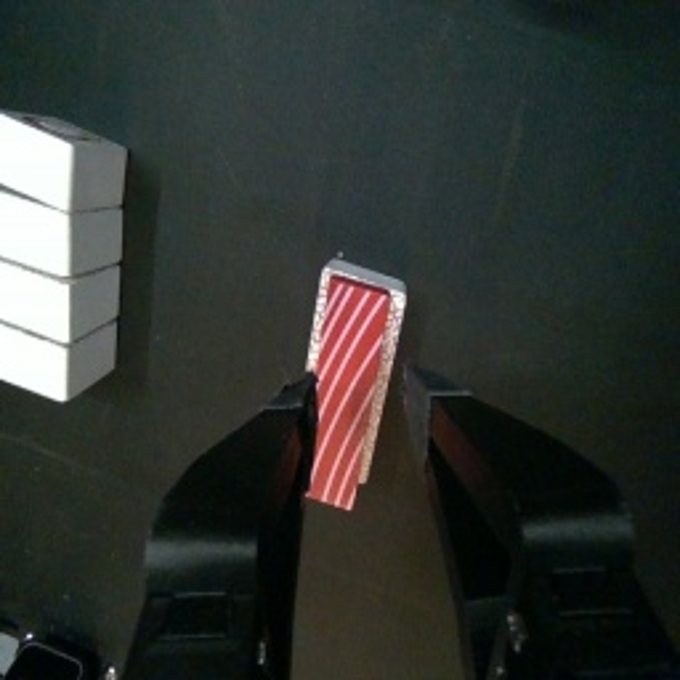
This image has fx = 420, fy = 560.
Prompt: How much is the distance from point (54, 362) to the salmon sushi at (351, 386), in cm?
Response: 13.6

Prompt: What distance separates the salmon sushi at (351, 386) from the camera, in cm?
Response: 17.5

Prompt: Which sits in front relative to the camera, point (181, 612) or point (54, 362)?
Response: point (181, 612)

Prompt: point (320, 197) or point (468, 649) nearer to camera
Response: point (468, 649)

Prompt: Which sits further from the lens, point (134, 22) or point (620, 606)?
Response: point (134, 22)

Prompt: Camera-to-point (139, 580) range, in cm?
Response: 25.2

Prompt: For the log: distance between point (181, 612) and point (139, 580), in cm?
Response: 21.9

